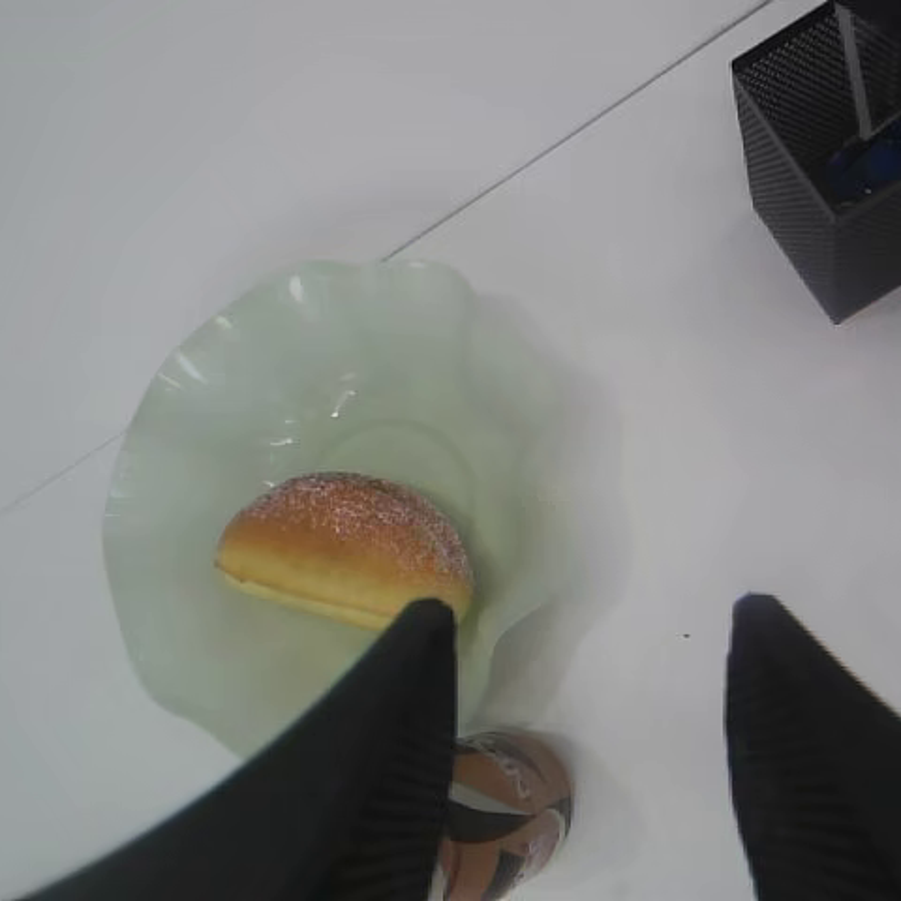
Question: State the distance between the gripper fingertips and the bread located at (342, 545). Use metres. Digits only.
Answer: 0.27

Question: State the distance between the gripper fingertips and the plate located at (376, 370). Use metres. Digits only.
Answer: 0.34

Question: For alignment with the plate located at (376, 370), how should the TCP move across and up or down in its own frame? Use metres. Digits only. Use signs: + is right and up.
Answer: -0.10, -0.06

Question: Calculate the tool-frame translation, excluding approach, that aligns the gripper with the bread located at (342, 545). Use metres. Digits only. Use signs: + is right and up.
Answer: -0.10, -0.11

